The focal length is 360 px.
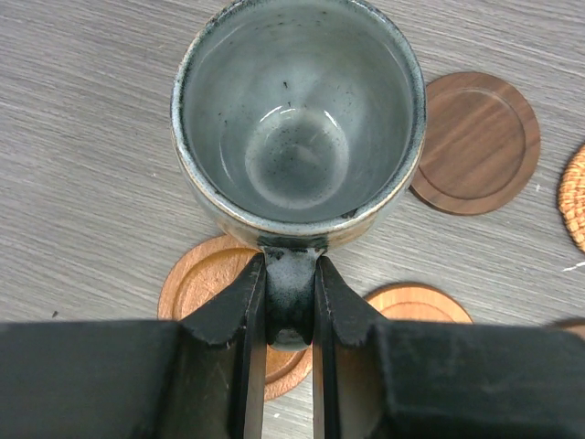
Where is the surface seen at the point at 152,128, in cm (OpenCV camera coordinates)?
(-9.4, -6.2, 23.9)

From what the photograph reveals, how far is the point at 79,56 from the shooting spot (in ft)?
0.791

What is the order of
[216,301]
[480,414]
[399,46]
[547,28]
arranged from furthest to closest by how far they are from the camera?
[547,28] > [399,46] > [216,301] > [480,414]

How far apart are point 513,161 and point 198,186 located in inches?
7.97

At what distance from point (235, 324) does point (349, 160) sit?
0.294ft

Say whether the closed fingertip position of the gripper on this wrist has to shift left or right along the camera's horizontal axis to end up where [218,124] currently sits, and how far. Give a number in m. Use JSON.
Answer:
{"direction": "left", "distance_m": 0.026}

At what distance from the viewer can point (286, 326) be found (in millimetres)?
123

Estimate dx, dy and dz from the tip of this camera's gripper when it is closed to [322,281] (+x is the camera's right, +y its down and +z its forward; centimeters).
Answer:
(1.1, 0.2, -3.8)

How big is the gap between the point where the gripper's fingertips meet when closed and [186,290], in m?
0.109

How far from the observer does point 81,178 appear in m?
0.243

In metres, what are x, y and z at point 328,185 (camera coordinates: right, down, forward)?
(0.015, -0.015, 0.147)

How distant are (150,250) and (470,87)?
23.2 cm

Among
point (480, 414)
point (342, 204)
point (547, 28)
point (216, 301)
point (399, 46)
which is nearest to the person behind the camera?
point (480, 414)

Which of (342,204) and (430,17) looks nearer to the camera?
(342,204)

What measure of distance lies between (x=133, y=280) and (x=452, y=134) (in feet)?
0.751

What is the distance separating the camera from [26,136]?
0.801 ft

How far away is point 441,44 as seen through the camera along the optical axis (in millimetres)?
229

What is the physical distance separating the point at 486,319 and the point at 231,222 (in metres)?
0.197

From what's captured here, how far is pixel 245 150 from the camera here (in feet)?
0.481

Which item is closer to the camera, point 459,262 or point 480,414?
point 480,414

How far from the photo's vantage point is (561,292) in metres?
0.228

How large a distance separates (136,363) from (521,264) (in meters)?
0.252

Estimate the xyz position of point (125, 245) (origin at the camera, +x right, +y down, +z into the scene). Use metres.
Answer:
(-0.113, 0.017, 0.242)

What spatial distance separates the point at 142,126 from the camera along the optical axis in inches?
9.44

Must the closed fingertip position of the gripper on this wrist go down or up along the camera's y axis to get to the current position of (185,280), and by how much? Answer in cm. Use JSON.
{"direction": "down", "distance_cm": 2.1}

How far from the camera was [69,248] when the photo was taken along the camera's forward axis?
0.244 m

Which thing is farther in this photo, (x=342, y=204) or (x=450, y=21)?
(x=450, y=21)
